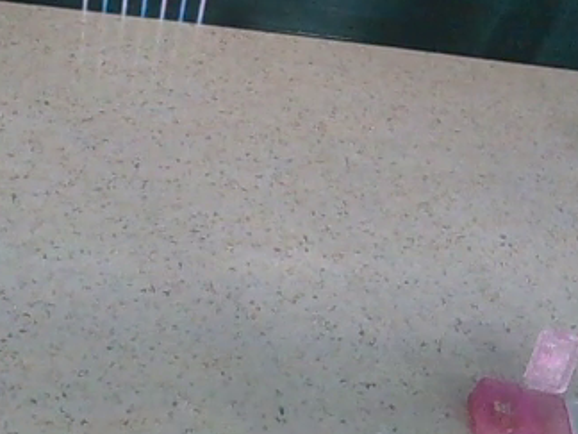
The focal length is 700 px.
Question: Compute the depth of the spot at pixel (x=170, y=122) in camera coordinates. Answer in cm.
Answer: Its depth is about 56 cm.

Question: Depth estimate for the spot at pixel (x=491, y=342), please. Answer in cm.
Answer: I'd estimate 50 cm.

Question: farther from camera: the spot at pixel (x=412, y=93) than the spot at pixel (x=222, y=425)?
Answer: Yes

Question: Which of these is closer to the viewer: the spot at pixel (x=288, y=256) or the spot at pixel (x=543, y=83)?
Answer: The spot at pixel (x=288, y=256), I think.

